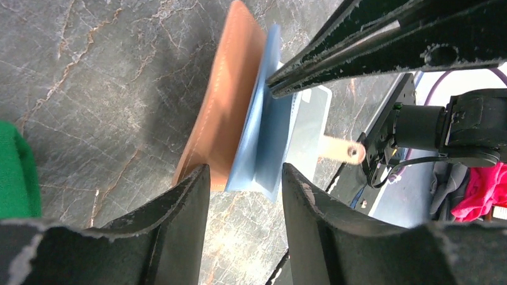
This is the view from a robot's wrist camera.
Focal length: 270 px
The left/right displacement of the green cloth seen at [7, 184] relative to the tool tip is 88 millimetres left.
